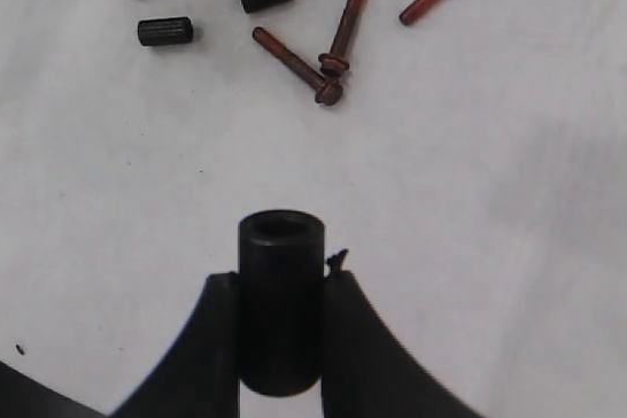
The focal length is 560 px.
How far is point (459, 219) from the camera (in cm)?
33.9
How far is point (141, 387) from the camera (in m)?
0.077
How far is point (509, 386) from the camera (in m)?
0.316
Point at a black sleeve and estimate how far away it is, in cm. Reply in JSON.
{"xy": [281, 324], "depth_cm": 10.6}
